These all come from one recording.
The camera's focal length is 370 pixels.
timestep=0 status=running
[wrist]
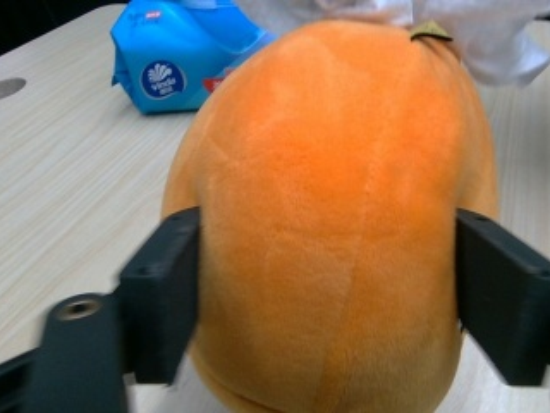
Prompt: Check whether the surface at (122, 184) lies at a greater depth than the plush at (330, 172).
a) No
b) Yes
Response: b) Yes

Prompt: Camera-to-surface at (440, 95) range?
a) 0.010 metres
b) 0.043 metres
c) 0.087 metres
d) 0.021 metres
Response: c) 0.087 metres

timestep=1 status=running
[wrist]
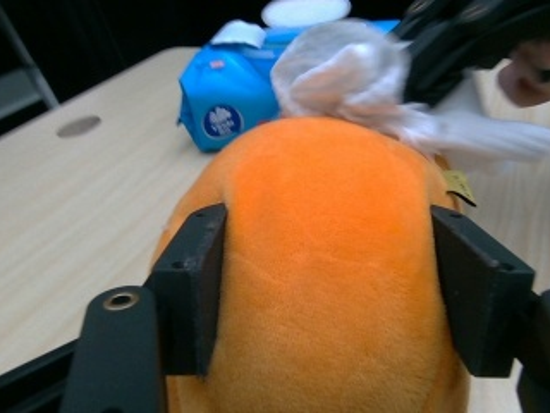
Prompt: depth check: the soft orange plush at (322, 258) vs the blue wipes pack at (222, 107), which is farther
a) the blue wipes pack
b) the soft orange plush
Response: a) the blue wipes pack

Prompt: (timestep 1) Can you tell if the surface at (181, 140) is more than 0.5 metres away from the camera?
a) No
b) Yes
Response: a) No

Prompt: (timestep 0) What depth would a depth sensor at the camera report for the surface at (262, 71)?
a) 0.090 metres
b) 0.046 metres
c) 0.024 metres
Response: a) 0.090 metres

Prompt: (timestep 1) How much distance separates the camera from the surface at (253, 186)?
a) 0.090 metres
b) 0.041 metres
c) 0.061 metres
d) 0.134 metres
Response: a) 0.090 metres

